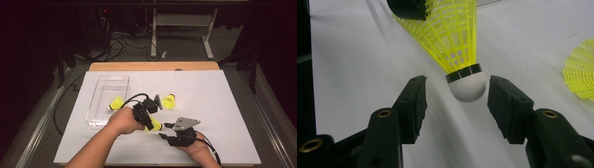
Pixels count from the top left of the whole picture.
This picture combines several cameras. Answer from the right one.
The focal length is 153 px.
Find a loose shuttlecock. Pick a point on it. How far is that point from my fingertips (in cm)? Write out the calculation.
Where the fingertips would meet: at (457, 95), depth ≈ 11.2 cm
Loose shuttlecock: at (580, 73), depth ≈ 16.3 cm
Ahead = object depth - fingertip depth = 16.3 - 11.2 = 5.1 cm
Right of the fingertips ≈ 13.9 cm
Down from the fingertips ≈ -2.0 cm
Total distance = √(ahead² + right² + down²) = √(5.1² + 13.9² + (-2.0)²) = 14.9 cm
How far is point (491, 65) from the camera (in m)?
0.19
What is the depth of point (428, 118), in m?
0.14
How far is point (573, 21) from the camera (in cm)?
24.6
